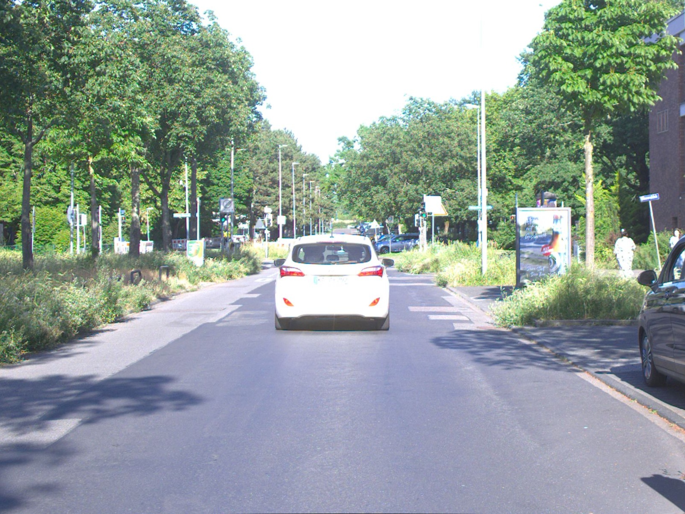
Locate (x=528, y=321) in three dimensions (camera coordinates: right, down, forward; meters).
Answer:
(3.06, 1.05, 24.18)

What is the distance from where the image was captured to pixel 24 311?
59.5ft

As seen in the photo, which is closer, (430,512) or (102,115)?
(430,512)

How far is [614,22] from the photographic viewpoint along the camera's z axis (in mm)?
25184

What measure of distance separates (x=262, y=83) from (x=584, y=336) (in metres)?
38.4

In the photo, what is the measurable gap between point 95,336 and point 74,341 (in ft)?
4.08

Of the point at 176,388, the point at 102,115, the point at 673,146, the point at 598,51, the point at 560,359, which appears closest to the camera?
the point at 176,388

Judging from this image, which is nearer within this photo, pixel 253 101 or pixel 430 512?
pixel 430 512

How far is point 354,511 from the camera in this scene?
26.1ft

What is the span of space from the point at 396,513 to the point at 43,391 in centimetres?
740

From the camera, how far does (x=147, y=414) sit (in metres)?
12.4

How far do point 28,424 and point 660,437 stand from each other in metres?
5.15

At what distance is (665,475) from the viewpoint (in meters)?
9.51

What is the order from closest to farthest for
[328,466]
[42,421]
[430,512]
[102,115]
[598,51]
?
1. [430,512]
2. [328,466]
3. [42,421]
4. [598,51]
5. [102,115]

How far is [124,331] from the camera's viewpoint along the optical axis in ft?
78.9

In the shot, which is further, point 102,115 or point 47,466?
point 102,115

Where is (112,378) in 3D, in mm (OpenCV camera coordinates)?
(-2474, 1302, 15773)

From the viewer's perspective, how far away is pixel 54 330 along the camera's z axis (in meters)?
19.4

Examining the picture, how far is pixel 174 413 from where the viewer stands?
12.5m

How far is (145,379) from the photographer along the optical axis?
612 inches

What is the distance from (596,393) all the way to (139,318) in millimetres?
14754

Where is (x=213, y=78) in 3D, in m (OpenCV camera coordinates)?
(-4.21, -5.81, 48.05)

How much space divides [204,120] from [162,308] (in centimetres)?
1760
